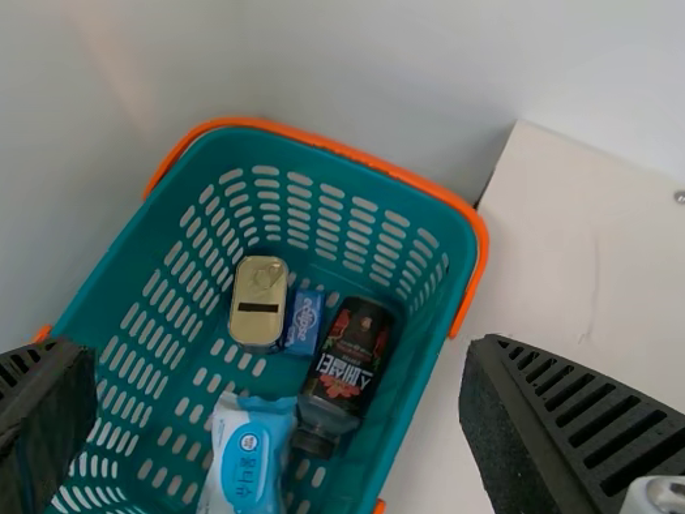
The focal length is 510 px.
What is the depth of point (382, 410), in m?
0.407
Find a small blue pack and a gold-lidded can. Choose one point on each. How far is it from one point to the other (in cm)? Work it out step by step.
Small blue pack: at (303, 322), depth ≈ 55.7 cm
Gold-lidded can: at (258, 304), depth ≈ 54.0 cm
Offset across the image ≈ 5.1 cm
Depth offset = 55.7 - 54.0 = 1.7 cm
Straight-line distance = sqrt(offset across the image^2 + depth offset^2) = sqrt(5.1^2 + 1.7^2) = 5.4 cm
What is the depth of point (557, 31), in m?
0.419
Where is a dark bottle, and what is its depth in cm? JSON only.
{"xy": [346, 372], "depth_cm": 49.1}
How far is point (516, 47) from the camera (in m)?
0.447
